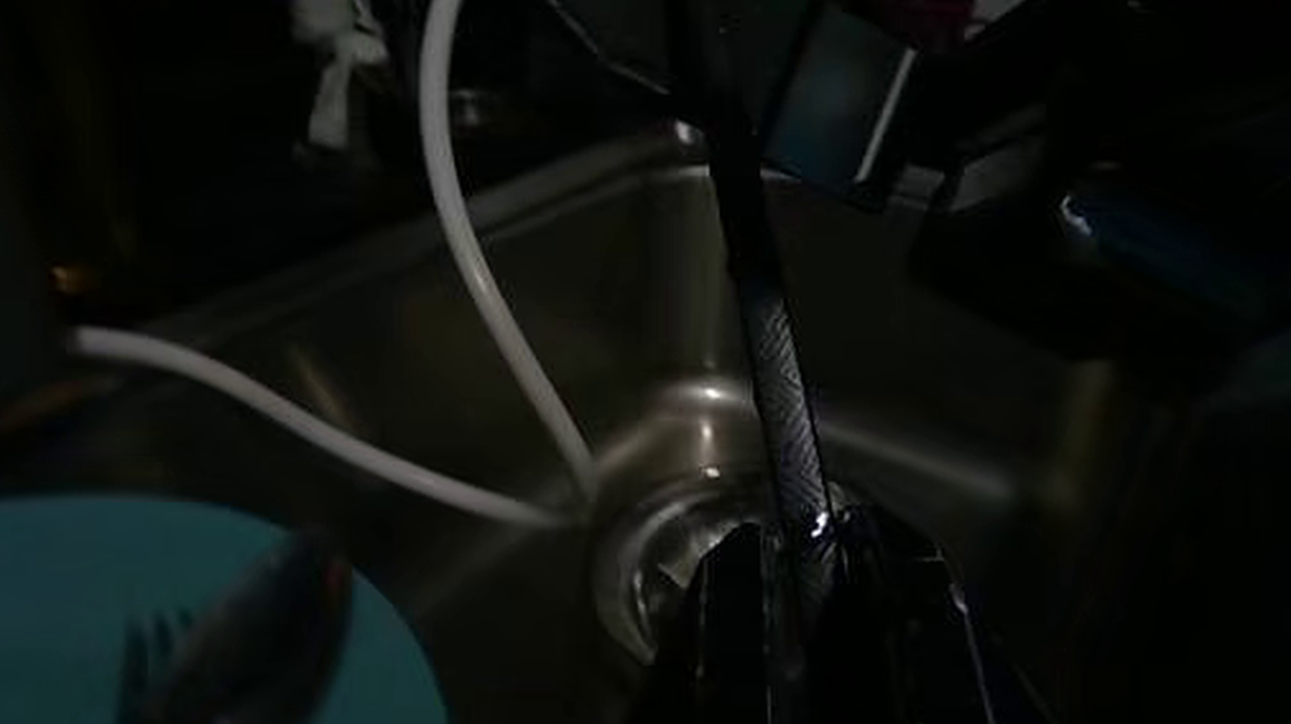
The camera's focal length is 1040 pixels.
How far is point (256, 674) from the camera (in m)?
0.242
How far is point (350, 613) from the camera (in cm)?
25.3
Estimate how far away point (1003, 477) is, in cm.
69.1
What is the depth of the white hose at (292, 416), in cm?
42.0
